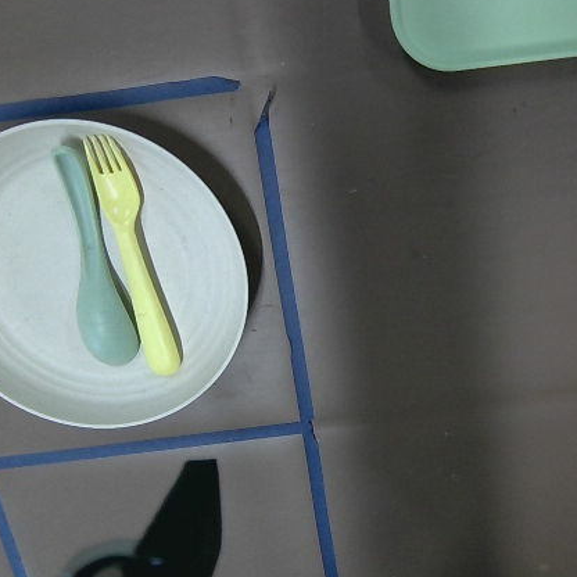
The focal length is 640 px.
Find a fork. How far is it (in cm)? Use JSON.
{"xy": [115, 185], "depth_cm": 38.0}
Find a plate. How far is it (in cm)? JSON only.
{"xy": [2, 247], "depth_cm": 41.1}
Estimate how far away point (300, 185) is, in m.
0.40
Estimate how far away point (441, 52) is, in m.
0.37
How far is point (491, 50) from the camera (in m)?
0.37
